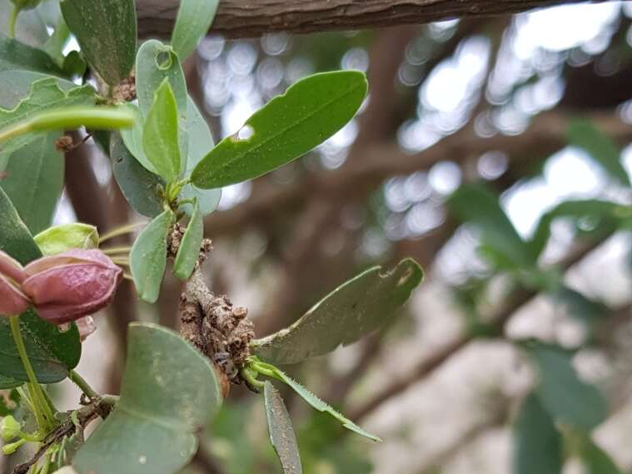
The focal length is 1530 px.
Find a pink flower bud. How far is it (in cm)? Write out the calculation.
Location: (70, 285)
Opposite edges: (26, 293), (120, 274)
Apparent span = √((120 - 26)² + (293 - 274)²) = 96 px
Actual span ≈ 1.1 cm
Depth = focal length · actual span / apparent span = 1530 · 1.1 / 96 = 17.5 cm
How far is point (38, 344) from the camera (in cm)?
19.6
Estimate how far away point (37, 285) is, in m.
0.178
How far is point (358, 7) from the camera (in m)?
0.250
